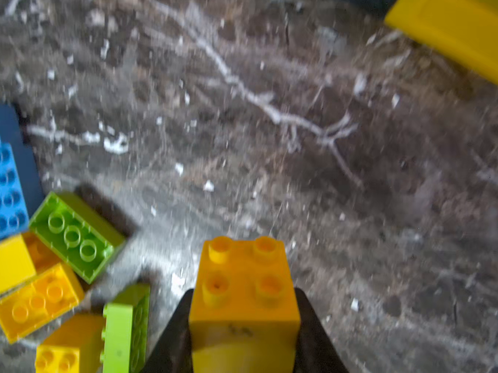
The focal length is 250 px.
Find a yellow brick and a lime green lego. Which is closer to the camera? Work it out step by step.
Yellow brick: at (244, 314), depth ≈ 7.4 cm
Lime green lego: at (68, 226), depth ≈ 19.3 cm
Comparison: 7.4 < 19.3
Closer to the camera: yellow brick
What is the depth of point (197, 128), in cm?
20.6
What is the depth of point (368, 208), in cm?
20.1
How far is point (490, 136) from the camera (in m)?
0.196
